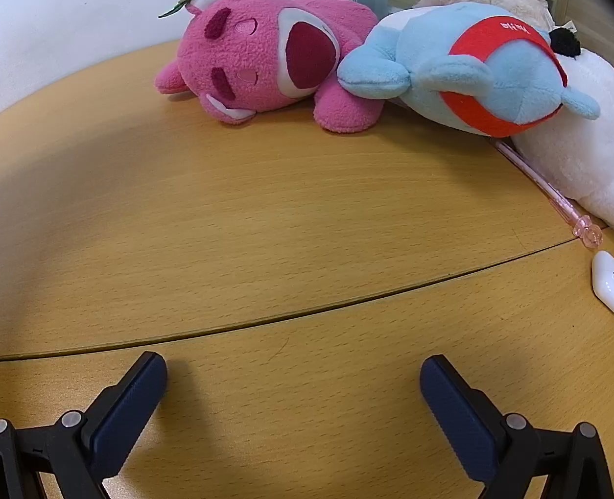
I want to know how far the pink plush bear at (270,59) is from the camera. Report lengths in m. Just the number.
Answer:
0.202
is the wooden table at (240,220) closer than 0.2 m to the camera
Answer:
Yes.
